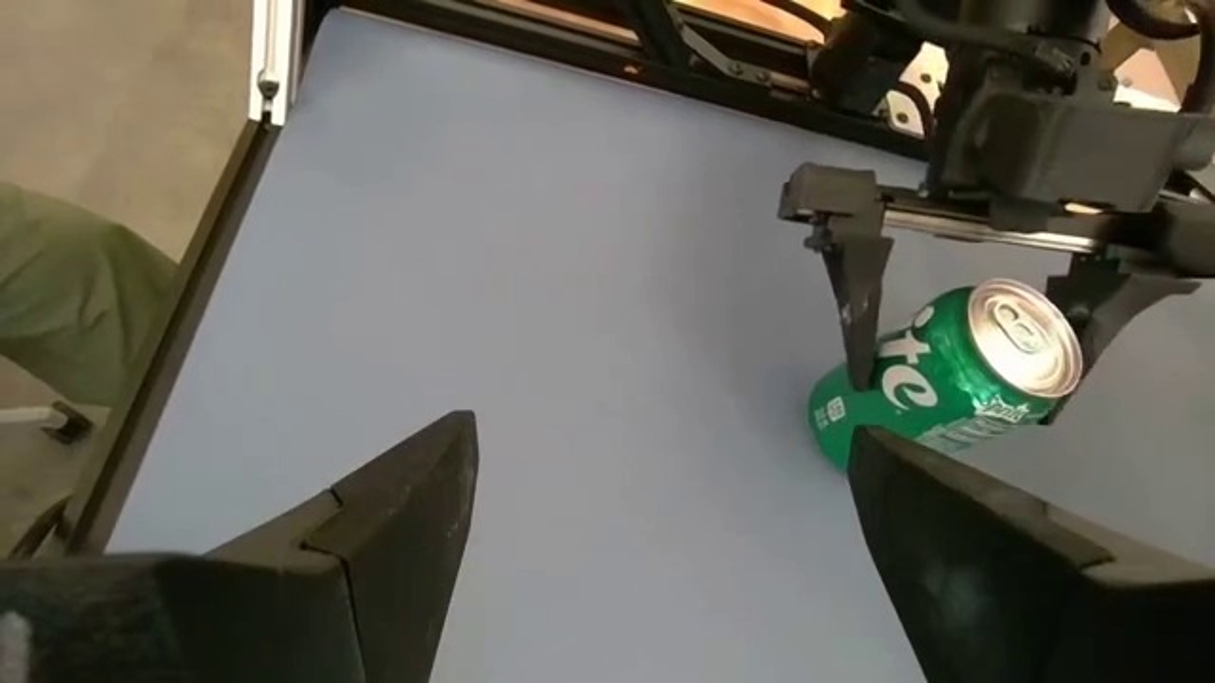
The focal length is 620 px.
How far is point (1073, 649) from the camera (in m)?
0.06
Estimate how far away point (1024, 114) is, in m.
0.24
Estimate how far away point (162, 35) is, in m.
1.31
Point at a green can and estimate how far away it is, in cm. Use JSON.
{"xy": [976, 369], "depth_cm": 25.5}
